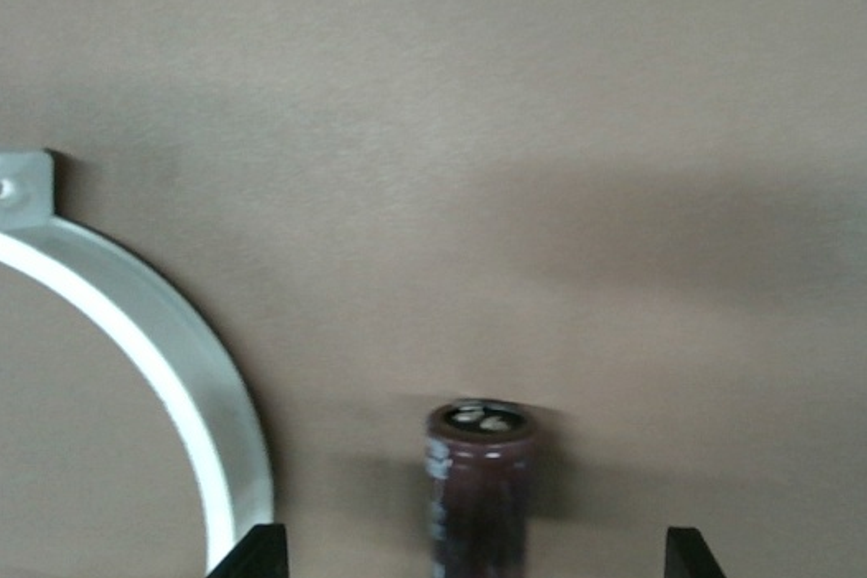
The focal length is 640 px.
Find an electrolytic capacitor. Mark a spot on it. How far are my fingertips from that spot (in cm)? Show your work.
Where the fingertips would meet: pixel (476, 561), depth: about 16.4 cm
Electrolytic capacitor: pixel (475, 529), depth: about 16.0 cm
Forward = object depth - fingertip depth = 16.0 - 16.4 = -0.4 cm
Right of the fingertips: about 0.0 cm
Down from the fingertips: about -1.0 cm
Total distance = sqrt(forward^2 + right^2 + down^2) = sqrt((-0.4)^2 + 0.0^2 + (-1.0)^2) = 1.1 cm
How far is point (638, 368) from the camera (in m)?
0.17
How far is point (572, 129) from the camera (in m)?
0.16
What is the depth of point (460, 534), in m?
0.16
